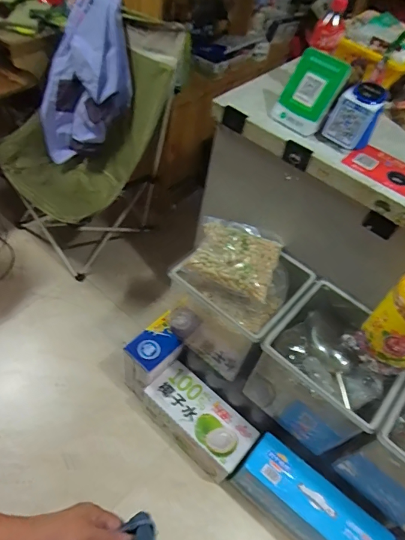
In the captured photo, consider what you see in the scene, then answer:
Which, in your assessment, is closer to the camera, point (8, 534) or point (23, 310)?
point (8, 534)

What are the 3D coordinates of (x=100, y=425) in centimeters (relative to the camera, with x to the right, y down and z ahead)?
(-36.4, 55.4, 136.5)

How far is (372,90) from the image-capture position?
0.876 meters

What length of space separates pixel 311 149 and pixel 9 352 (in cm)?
136.3

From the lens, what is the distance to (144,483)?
1293 mm

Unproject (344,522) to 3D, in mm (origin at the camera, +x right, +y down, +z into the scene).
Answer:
(381, 681, 1058)

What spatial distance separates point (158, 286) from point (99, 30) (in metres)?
1.036

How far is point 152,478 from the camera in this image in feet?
4.260

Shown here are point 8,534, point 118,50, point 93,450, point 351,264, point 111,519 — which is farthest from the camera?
point 118,50

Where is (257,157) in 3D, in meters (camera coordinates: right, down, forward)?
(0.139, -0.288, 1.029)

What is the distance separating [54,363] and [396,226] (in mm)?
1308

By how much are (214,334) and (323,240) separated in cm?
52.0

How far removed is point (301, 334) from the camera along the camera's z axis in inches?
42.23

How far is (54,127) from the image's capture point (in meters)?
1.709

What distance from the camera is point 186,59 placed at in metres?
1.511

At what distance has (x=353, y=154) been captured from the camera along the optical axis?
92.1 cm

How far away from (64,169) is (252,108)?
3.759ft

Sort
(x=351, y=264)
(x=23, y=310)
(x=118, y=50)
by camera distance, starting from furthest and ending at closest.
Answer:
1. (x=23, y=310)
2. (x=118, y=50)
3. (x=351, y=264)

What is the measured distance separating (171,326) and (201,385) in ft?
0.736

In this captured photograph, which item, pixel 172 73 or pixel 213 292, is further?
pixel 172 73

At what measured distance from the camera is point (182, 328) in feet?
4.278

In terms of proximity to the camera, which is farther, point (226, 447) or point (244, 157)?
point (226, 447)

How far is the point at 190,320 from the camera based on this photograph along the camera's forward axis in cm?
130.9
